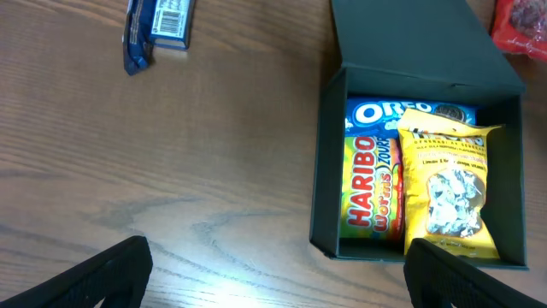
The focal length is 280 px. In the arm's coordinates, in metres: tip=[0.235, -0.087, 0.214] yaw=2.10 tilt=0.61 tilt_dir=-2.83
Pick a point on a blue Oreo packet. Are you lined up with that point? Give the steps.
Blue Oreo packet: at (373, 114)
Going straight down, the gripper lands at: (244, 210)
Offset right in the image ≈ 0.134 m
Offset up in the image ≈ 0.107 m
Image right, in the arm's axes = (cos(yaw), sin(yaw)) = (cos(2.10), sin(2.10)) = (-0.505, 0.863)
Image up, in the arm's axes = (-sin(yaw), cos(yaw)) = (-0.863, -0.505)
Move = offset right × image right + offset up × image up = 0.134 × (-0.505, 0.863) + 0.107 × (-0.863, -0.505) = (-0.160, 0.062) m
New position = tip + move = (0.235, -0.087) + (-0.160, 0.062) = (0.075, -0.025) m
Length of the move = √((-0.160)² + 0.062²) = 0.172 m
Lined up (within 0.02 m)? 0.172 ≥ 0.02, so no
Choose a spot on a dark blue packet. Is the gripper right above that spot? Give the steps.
Dark blue packet: at (139, 18)
Going straight down, the gripper lands at: (244, 210)
Offset right in the image ≈ -0.121 m
Offset up in the image ≈ 0.209 m
Image right, in the arm's axes = (cos(yaw), sin(yaw)) = (cos(2.10), sin(2.10)) = (-0.505, 0.863)
Image up, in the arm's axes = (-sin(yaw), cos(yaw)) = (-0.863, -0.505)
Move = offset right × image right + offset up × image up = -0.121 × (-0.505, 0.863) + 0.209 × (-0.863, -0.505) = (-0.119, -0.210) m
New position = tip + move = (0.235, -0.087) + (-0.119, -0.210) = (0.116, -0.297) m
Length of the move = √((-0.119)² + (-0.210)²) = 0.241 m
Lined up (within 0.02 m)? 0.241 ≥ 0.02, so no
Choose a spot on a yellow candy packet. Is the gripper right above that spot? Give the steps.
Yellow candy packet: at (443, 144)
Going straight down, the gripper lands at: (244, 210)
Offset right in the image ≈ 0.208 m
Offset up in the image ≈ 0.074 m
Image right, in the arm's axes = (cos(yaw), sin(yaw)) = (cos(2.10), sin(2.10)) = (-0.505, 0.863)
Image up, in the arm's axes = (-sin(yaw), cos(yaw)) = (-0.863, -0.505)
Move = offset right × image right + offset up × image up = 0.208 × (-0.505, 0.863) + 0.074 × (-0.863, -0.505) = (-0.169, 0.142) m
New position = tip + move = (0.235, -0.087) + (-0.169, 0.142) = (0.066, 0.055) m
Length of the move = √((-0.169)² + 0.142²) = 0.221 m
Lined up (within 0.02 m)? 0.221 ≥ 0.02, so no
